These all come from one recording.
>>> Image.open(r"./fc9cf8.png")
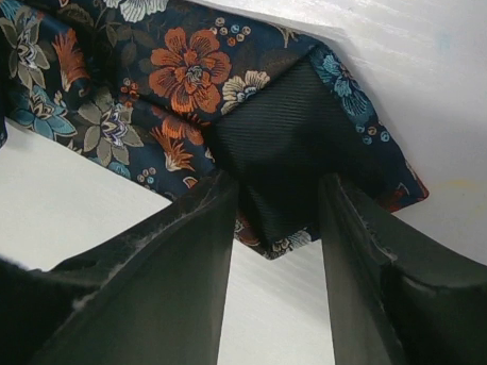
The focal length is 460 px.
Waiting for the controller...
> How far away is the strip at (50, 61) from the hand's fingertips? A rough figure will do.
I estimate 0.09 meters.
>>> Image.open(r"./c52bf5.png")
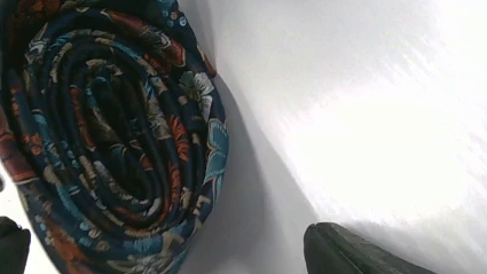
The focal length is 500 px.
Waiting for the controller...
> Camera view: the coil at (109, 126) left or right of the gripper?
From what I can see, left.
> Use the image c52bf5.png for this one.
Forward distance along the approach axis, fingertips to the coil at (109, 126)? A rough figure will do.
Approx. 0.05 meters.
